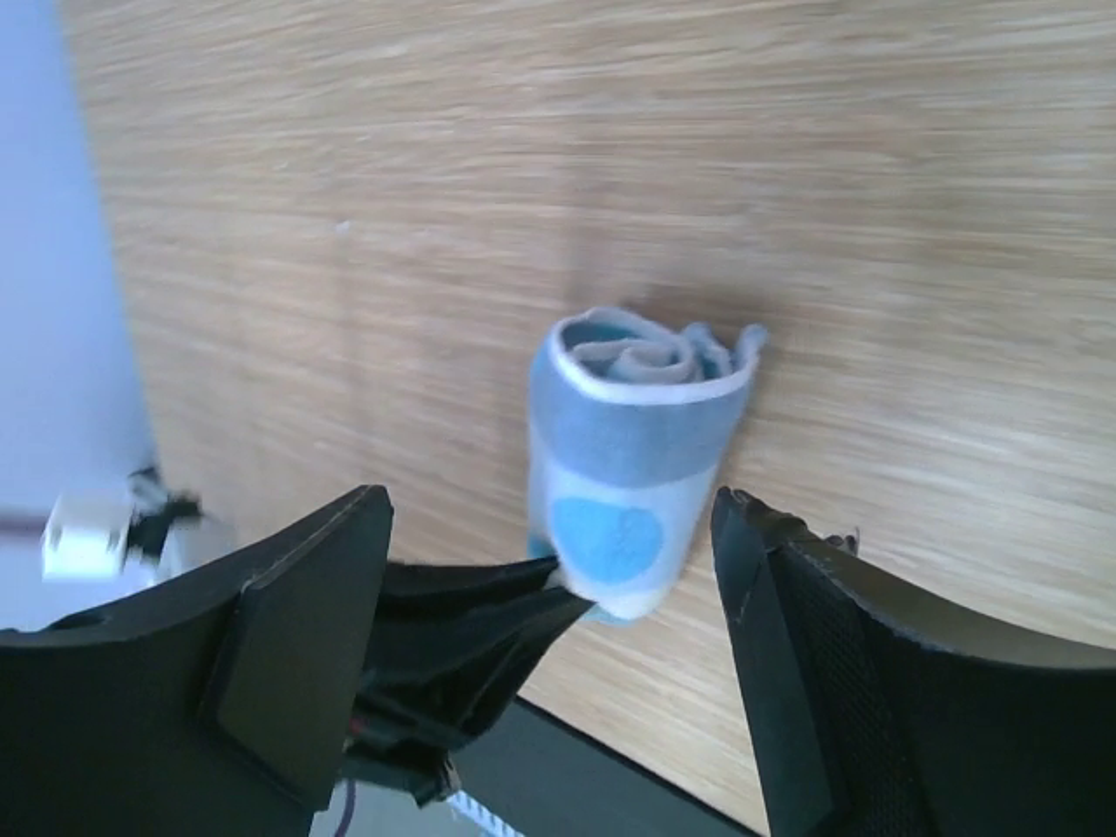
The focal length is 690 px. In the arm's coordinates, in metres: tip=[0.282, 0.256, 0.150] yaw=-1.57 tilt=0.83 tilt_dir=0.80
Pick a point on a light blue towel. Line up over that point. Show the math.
Light blue towel: at (637, 401)
Going straight down, the gripper lands at: (726, 403)
Offset right in the picture ≈ -0.019 m
Offset up in the picture ≈ 0.002 m
Picture right, in the arm's axes = (cos(yaw), sin(yaw)) = (cos(-1.57), sin(-1.57)) = (0.001, -1.000)
Picture up, in the arm's axes = (-sin(yaw), cos(yaw)) = (1.000, 0.001)
Move = offset right × picture right + offset up × picture up = -0.019 × (0.001, -1.000) + 0.002 × (1.000, 0.001) = (0.002, 0.019) m
Target = tip + move = (0.282, 0.256) + (0.002, 0.019) = (0.284, 0.275) m
Distance to move = √(0.002² + 0.019²) = 0.019 m
Lined up before the move (within 0.02 m)? 0.019 < 0.02, so yes
